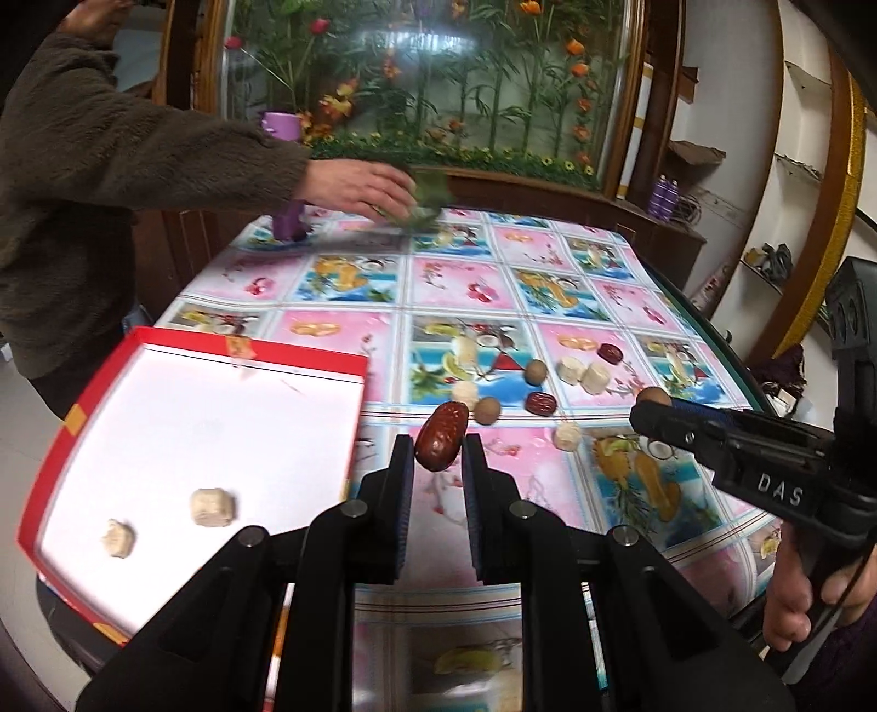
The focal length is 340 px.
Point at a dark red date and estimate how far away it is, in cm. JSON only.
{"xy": [440, 436], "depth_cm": 11.2}
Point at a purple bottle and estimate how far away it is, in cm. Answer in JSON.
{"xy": [288, 219], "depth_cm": 47.8}
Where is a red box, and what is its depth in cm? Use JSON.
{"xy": [360, 417], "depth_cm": 25.4}
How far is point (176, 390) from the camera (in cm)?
23.2
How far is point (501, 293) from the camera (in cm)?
41.7
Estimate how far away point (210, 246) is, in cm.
119.3
